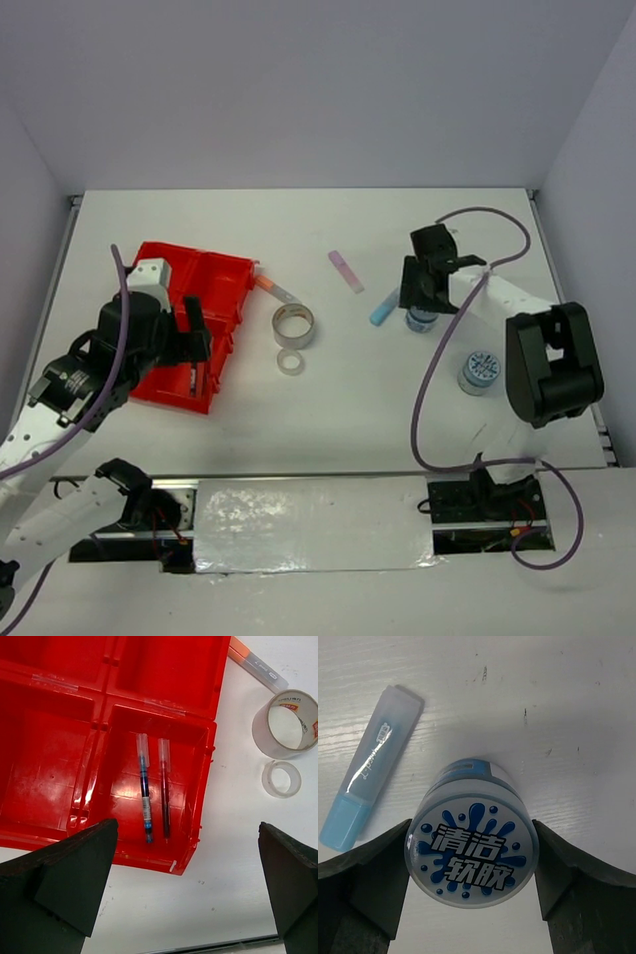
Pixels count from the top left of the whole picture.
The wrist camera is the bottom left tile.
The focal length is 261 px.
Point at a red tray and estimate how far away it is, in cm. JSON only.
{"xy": [44, 768], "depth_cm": 32.0}
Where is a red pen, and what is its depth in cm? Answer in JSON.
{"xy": [164, 788], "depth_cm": 33.9}
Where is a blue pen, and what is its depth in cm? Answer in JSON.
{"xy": [144, 792], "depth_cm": 33.2}
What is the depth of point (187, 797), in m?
0.34
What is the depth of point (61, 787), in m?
0.32
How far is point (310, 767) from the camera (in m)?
0.39
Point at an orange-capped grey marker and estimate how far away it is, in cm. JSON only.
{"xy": [259, 666], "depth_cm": 36.7}
